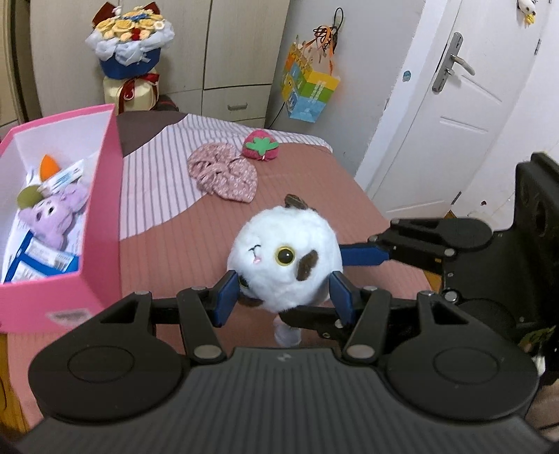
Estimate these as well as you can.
I want to know how far the flower bouquet at (128, 39) is from the camera. Answer in mm. Just the number.
Answer:
475
Which is closer to the camera if you compare the floral fabric pouch at (223, 175) and the open pink box at (101, 209)?
Answer:
open pink box
please estimate depth for the striped bedspread at (157, 167)
Answer in mm. Just the number.
Answer:
377
Range to the strawberry plush at (260, 146) in mm? Just the number.
Answer:
426
am i right that the round white plush toy at (283, 257) is further from camera than the white door at (454, 104)
Answer:
No.
